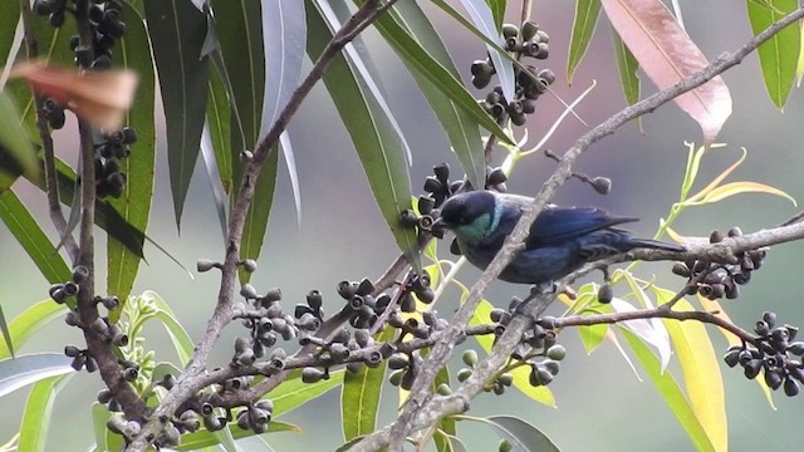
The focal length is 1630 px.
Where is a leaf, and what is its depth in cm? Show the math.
Position in the image: (368, 137)
Edge pixels: (310, 9), (418, 268)
Size in the image = sqrt((418 - 310)^2 + (268 - 9)^2) = 281 px
Physical size: about 12.5 cm
Depth = focal length * physical size / size in the image = 1630 * 12.5 / 281 = 72.5 cm
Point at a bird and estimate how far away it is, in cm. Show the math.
Position in the image: (544, 237)
Edge pixels: (434, 225), (682, 250)
Size in the image = sqrt((682 - 434)^2 + (250 - 225)^2) = 249 px
Physical size: about 13.6 cm
Depth = focal length * physical size / size in the image = 1630 * 13.6 / 249 = 89.0 cm
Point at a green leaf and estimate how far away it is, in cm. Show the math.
Position in the image: (362, 397)
Edge pixels: (348, 440), (387, 328)
Size in the image = sqrt((387 - 348)^2 + (440 - 328)^2) = 119 px
Physical size: about 5.5 cm
Depth = focal length * physical size / size in the image = 1630 * 5.5 / 119 = 75.3 cm
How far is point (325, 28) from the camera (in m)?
0.731
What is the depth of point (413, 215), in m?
0.713
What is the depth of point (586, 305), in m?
0.748
